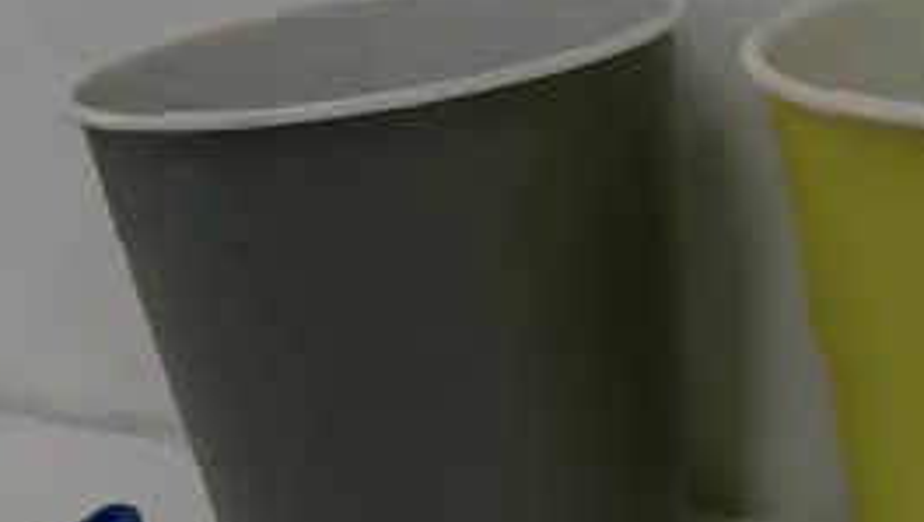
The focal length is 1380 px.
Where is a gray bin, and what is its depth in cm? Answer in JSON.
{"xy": [421, 345], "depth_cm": 39.6}
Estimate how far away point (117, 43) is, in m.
0.655
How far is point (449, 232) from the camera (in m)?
0.384
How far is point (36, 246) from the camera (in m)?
0.728
